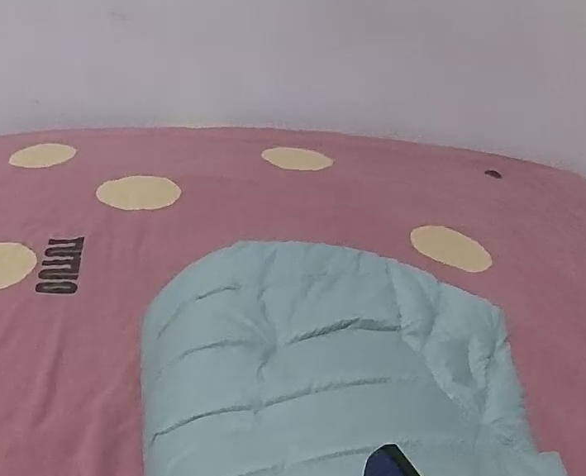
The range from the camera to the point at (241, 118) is 95 centimetres.
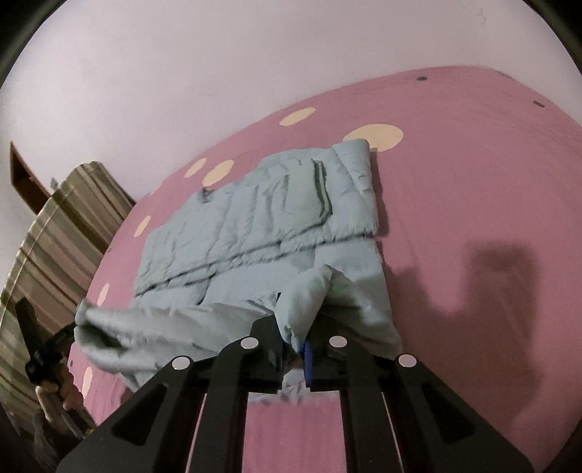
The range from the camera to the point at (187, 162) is 88 centimetres.
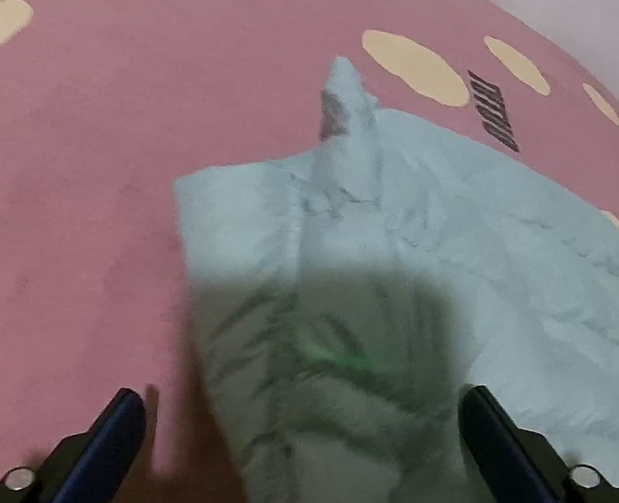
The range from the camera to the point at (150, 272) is 15 centimetres.
